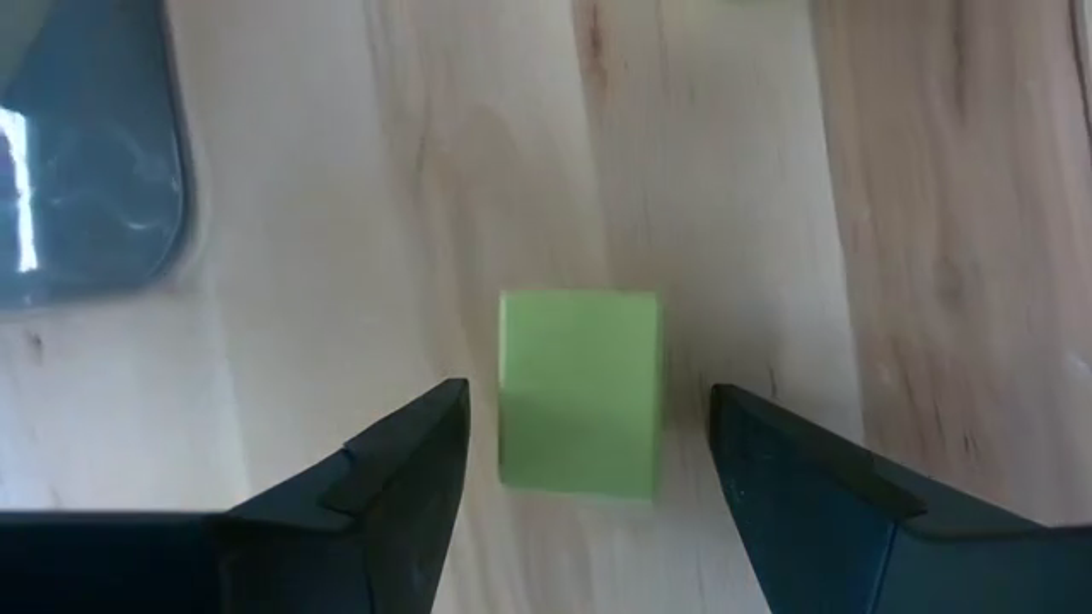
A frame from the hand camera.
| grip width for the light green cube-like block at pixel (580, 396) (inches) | 1.1 |
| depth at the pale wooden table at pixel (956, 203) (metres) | 0.100 |
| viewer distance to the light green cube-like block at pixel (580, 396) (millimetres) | 95 |
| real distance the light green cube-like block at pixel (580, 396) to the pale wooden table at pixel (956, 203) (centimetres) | 7.8 |
